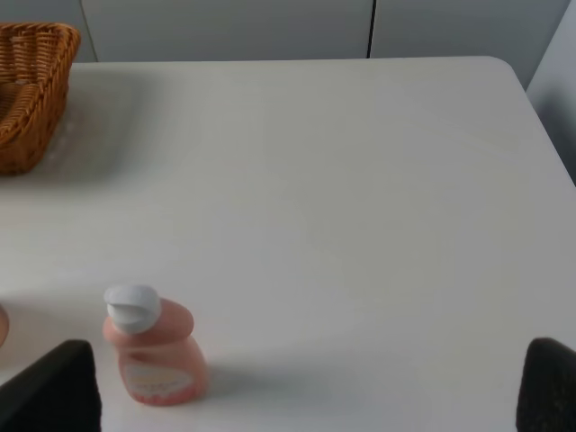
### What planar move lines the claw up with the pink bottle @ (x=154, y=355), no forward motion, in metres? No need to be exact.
Left: 0.08 metres / down: 0.13 metres

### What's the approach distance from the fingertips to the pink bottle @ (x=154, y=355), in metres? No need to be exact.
0.17 metres

